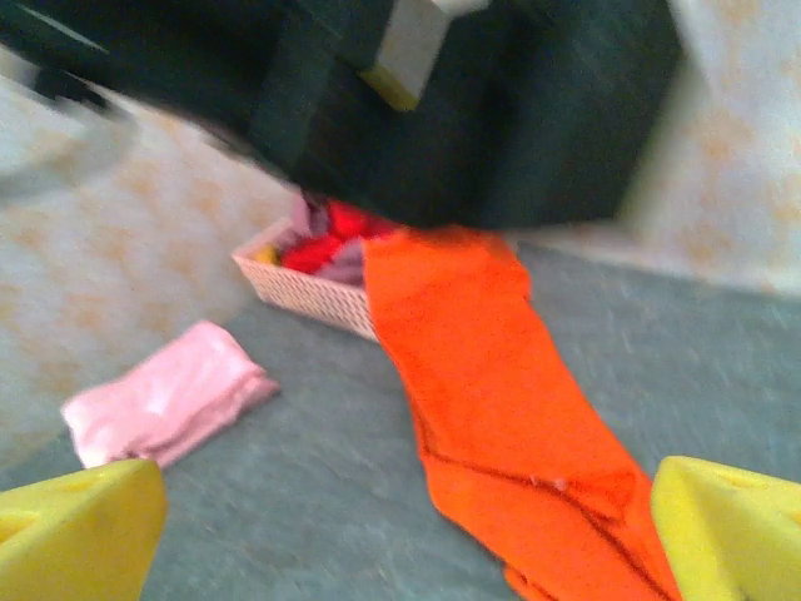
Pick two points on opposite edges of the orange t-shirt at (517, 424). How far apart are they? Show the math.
Real size ≈ 16.2 cm
Opposite edges: (427, 478), (579, 388)
Size in pixels = √((579 − 427)² + (478 − 388)²) = 177 px
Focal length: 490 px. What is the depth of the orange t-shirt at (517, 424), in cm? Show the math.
Distance from the camera = focal length × real size / size in pixels = 490 × 16.2 / 177 = 44.8 cm
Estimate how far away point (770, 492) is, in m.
0.074
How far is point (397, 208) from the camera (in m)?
0.091
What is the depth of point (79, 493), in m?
0.075
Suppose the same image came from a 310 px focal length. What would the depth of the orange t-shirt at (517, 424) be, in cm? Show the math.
Distance from the camera = focal length × real size / size in pixels = 310 × 16.2 / 177 = 28.4 cm
